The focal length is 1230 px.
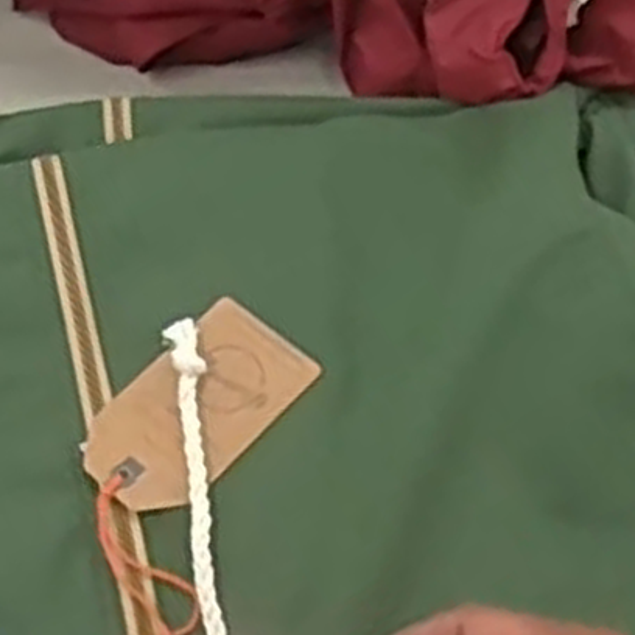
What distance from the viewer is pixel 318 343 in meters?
0.539

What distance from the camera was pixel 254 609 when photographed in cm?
47.5

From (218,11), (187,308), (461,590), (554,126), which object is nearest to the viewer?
(461,590)

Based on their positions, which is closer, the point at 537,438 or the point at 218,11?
the point at 537,438

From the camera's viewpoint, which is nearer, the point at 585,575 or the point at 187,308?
the point at 585,575

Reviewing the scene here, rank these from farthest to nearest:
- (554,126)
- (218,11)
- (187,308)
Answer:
(218,11) > (554,126) > (187,308)

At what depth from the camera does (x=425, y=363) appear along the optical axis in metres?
0.532

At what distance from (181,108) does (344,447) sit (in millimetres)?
212

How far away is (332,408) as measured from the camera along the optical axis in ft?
1.726

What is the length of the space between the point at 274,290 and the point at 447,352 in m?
0.083

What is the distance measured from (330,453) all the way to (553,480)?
93mm

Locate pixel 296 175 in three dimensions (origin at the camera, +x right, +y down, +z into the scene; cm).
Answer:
(-1.0, -6.7, 58.5)

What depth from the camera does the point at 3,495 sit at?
1.639 feet

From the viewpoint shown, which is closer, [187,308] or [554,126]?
[187,308]

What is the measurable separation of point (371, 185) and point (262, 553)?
0.186 metres

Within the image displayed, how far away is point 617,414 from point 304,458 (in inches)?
5.17

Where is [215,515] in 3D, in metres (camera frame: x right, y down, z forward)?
(-0.041, 0.080, 0.496)

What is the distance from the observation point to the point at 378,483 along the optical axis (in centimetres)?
50.7

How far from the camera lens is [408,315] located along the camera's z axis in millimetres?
543

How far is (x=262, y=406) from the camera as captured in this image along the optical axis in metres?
0.524

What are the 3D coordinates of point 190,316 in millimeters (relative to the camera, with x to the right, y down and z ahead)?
(-56, 0, 546)

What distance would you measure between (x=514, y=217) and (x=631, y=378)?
10.0 centimetres

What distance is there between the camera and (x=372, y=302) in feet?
1.796
